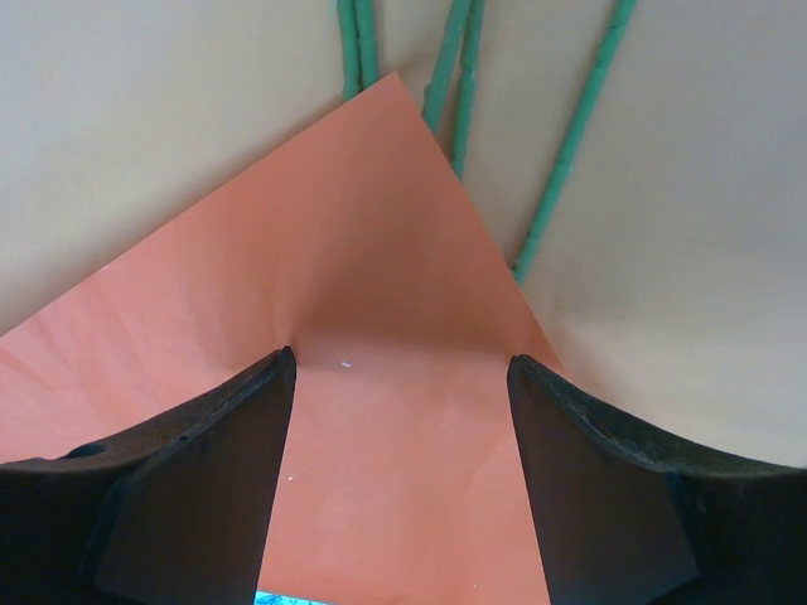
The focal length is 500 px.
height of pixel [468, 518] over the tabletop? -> Its height is 0.000 meters.
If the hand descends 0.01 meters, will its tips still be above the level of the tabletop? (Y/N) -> Y
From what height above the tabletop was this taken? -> It's 0.152 meters up.
